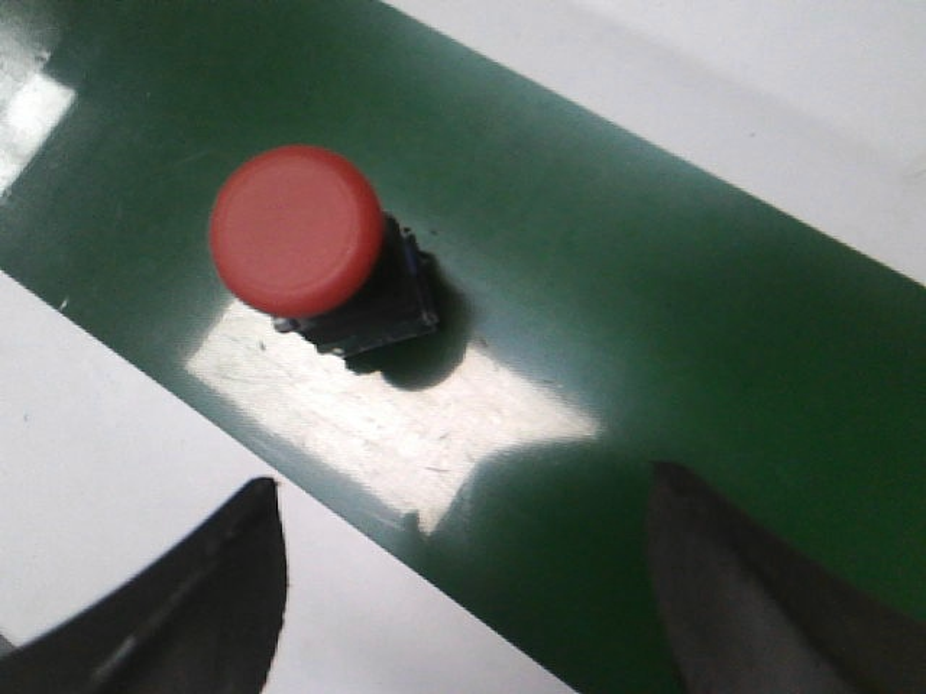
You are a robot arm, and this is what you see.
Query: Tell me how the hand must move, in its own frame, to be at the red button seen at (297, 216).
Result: left: 2.8 cm, up: 4.8 cm, forward: 1.3 cm
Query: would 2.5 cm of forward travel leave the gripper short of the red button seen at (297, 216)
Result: no
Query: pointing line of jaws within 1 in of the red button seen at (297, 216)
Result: no
